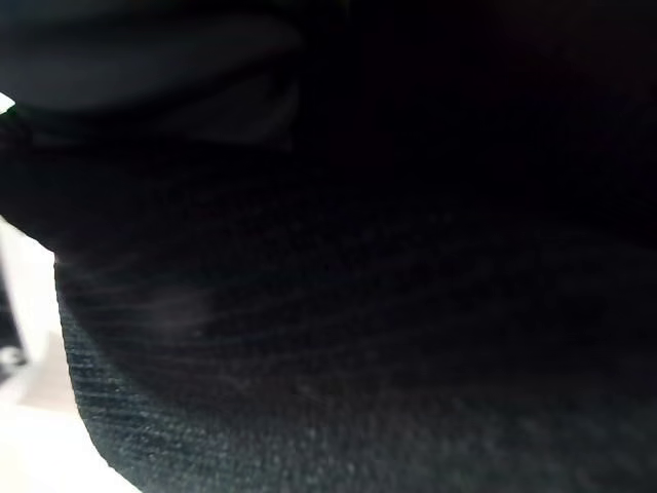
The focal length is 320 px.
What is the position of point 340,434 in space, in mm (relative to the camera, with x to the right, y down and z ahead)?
(3, 21, 39)

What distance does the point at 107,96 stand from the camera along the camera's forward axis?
4.7 centimetres

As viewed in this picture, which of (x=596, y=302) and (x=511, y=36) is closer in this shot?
(x=596, y=302)

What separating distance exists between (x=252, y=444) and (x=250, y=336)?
17 millimetres

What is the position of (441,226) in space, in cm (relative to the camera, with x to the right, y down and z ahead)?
(1.5, -0.4, 3.7)

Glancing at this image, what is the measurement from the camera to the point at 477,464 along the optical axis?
30 mm

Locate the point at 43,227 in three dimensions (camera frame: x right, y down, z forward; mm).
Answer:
(-41, -5, 49)

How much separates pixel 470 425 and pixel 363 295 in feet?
0.055

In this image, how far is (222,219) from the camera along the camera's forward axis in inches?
1.71

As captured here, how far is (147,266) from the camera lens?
45mm

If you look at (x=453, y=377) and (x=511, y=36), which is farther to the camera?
(x=511, y=36)

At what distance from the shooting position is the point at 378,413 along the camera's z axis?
36 millimetres

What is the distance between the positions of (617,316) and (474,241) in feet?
0.048

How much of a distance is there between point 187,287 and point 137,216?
0.012 metres

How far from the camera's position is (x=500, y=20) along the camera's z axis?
2.34 inches

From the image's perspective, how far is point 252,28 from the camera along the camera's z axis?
0.047 metres

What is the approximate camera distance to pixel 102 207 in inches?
1.81

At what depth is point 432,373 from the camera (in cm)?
3.5
